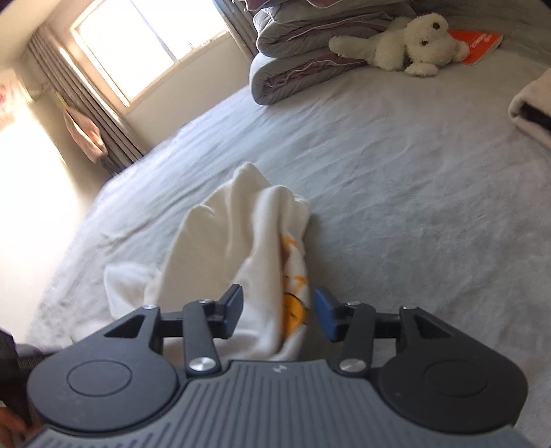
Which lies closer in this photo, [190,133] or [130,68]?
[190,133]

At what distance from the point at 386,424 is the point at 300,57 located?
76.9 centimetres

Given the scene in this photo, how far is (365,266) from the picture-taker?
0.199 meters

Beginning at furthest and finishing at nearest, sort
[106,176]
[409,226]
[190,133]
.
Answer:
[106,176]
[190,133]
[409,226]

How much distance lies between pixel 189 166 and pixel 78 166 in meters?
2.228

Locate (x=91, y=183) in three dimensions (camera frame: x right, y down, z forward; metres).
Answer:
(-1.898, -0.470, 2.085)

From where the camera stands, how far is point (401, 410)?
40 mm

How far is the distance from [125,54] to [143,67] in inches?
10.73

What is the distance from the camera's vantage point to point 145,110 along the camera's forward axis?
2146mm

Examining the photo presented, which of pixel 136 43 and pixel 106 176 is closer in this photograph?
pixel 136 43

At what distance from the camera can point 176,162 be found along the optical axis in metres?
0.823

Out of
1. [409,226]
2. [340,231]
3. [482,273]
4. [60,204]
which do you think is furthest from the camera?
[60,204]

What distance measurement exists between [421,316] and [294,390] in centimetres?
5.3

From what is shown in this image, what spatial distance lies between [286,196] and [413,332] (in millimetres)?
147

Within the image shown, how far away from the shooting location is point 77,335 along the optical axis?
0.391 metres

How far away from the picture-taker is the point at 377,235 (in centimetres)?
21.3

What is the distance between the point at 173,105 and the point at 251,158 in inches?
88.10

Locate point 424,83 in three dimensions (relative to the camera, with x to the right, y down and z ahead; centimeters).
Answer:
(26.0, -25.8, 34.4)

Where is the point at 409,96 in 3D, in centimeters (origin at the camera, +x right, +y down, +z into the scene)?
(21.9, -22.1, 34.3)

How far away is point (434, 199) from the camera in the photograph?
0.672ft

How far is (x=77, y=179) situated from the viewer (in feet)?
6.280

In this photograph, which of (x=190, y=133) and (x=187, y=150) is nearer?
(x=187, y=150)

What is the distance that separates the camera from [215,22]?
5.966ft
